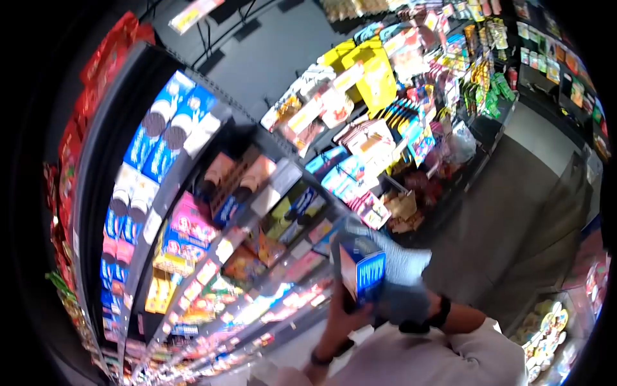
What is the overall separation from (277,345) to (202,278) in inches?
64.68

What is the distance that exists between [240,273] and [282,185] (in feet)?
1.274

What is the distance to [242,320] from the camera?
881 millimetres

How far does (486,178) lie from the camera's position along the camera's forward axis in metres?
1.088

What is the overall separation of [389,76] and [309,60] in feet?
0.985

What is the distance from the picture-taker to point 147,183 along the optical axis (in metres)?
0.308

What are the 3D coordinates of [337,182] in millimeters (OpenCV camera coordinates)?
(94, -104, 818)

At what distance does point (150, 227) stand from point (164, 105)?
27.8cm

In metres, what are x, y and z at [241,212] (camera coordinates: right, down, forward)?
(-0.188, 0.015, 0.486)

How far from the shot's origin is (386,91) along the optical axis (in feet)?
1.996

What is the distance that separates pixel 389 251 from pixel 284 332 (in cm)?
165.5

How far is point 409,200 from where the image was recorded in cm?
121.4

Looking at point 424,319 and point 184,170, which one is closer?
point 424,319

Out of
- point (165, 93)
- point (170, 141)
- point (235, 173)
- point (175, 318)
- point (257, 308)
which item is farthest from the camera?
point (257, 308)

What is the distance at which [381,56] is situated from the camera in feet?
1.695

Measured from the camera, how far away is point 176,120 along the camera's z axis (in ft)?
0.924

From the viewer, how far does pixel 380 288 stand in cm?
28.7

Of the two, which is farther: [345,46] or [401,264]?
[345,46]

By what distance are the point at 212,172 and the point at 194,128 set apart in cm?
20.6

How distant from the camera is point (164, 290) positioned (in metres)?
0.579

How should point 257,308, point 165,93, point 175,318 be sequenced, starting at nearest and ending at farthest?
point 165,93 → point 175,318 → point 257,308

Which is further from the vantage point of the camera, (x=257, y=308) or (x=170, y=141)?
(x=257, y=308)

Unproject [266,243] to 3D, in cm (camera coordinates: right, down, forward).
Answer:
(-16.6, 12.4, 65.4)
